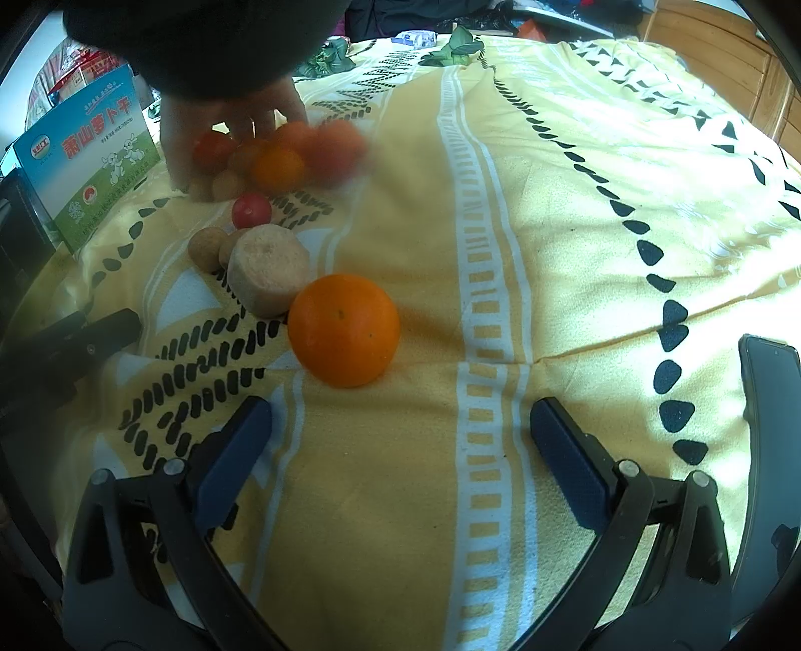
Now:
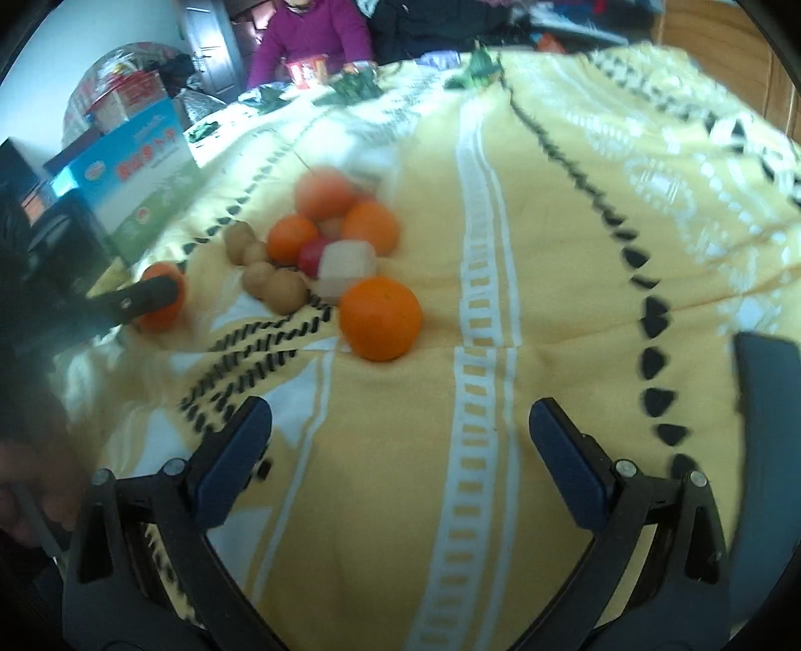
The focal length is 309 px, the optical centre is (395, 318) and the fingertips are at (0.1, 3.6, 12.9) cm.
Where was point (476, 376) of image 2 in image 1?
[482, 397]
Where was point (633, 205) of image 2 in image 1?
[636, 195]
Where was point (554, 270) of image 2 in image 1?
[566, 263]
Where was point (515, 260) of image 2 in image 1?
[520, 247]
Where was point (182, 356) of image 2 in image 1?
[129, 357]
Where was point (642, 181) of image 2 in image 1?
[640, 169]
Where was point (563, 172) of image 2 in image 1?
[558, 152]
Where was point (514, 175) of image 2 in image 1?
[507, 150]
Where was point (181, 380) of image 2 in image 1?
[124, 397]
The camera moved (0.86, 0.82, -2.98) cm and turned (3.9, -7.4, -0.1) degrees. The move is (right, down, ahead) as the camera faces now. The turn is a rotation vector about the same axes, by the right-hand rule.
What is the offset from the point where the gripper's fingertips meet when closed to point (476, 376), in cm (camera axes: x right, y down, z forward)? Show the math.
Same point in image 1: (482, 397)
Lens distortion: small
Corrected for the turn = (482, 397) rotated by (-3.9, 7.4, 0.1) degrees = (529, 424)
Parallax in x = 529 - 476 = 53 px
Pixels from centre = 529 - 395 = 134 px
Depth = (focal length * move right - pixels from centre * move ahead) / parallax = (309 * 0.86 - 134 * (-2.98)) / 53 = (265.74 - (-399.32)) / 53 = 665.06 / 53 = 12.5 cm
Right of the camera = (x - centre x) * depth / focal length = (476 - 395) * 12.5 / 309 = 3.3 cm
Down from the camera = (y - centre y) * depth / focal length = (376 - 318) * 12.5 / 309 = 2.3 cm
Offset = (right, down, depth) - fingertips = (3.3, 2.3, 12.5) - (0.1, 3.6, 12.9) = (3.2, -1.3, -0.4) cm
Between the fingers? maybe
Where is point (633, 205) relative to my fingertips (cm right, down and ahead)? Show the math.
Same point in image 1: (636, 195)
Lens distortion: too large to triangulate
Estimated depth ~ 16.0 cm
Right of the camera ~ 17.0 cm
Down from the camera ~ -8.1 cm
Offset = (right, down, depth) - fingertips = (17.0, -8.1, 16.0) - (0.1, 3.6, 12.9) = (16.9, -11.7, 3.1) cm
Between the fingers? no
